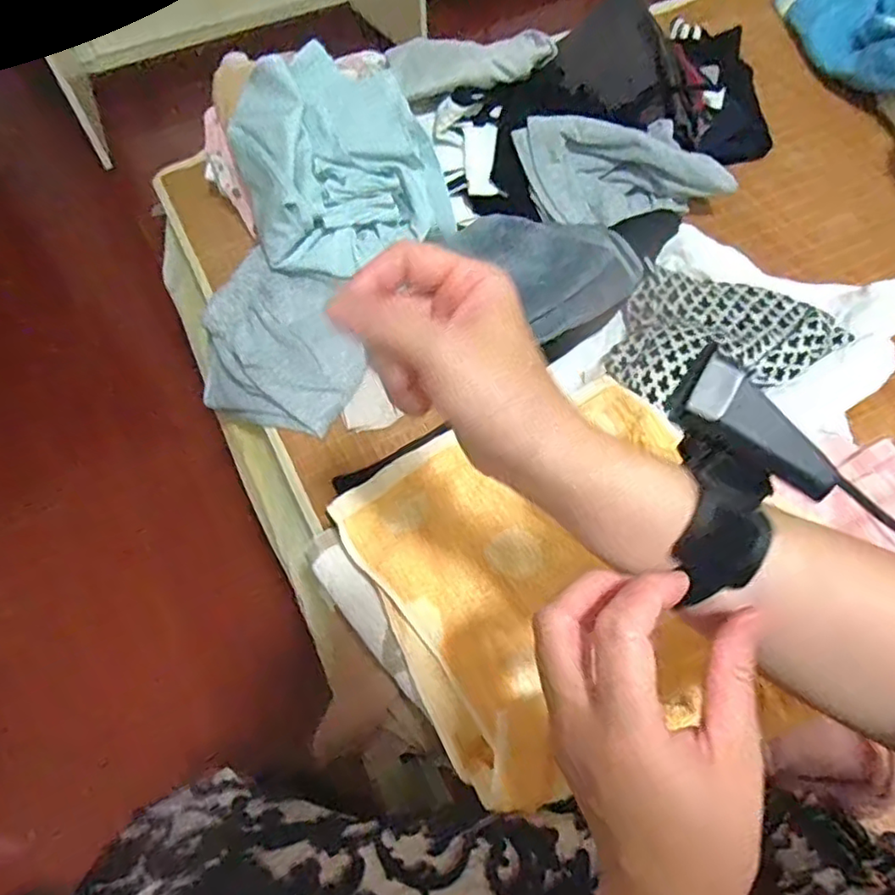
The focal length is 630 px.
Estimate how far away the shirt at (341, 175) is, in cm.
74.2
